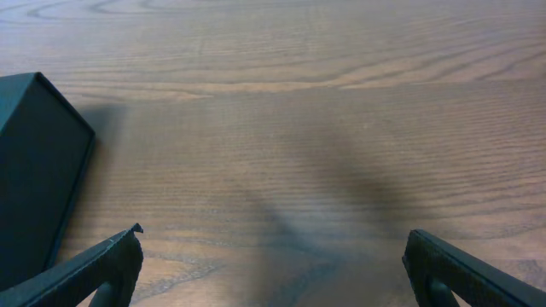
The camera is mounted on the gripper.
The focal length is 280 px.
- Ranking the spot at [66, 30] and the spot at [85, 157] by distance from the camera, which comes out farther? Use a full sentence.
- When the spot at [66, 30] and the spot at [85, 157] are compared by camera distance, the farther is the spot at [66, 30].
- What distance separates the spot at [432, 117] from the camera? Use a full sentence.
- From where the picture was taken, the spot at [432, 117] is about 26.3 cm away.
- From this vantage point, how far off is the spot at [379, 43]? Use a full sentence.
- The spot at [379, 43] lies at roughly 33.7 cm from the camera.
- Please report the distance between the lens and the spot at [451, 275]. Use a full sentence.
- Looking through the camera, the spot at [451, 275] is about 7.2 cm away.
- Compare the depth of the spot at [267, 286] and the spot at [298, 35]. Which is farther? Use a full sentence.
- Of the spot at [267, 286] and the spot at [298, 35], the more distant from the viewpoint is the spot at [298, 35].
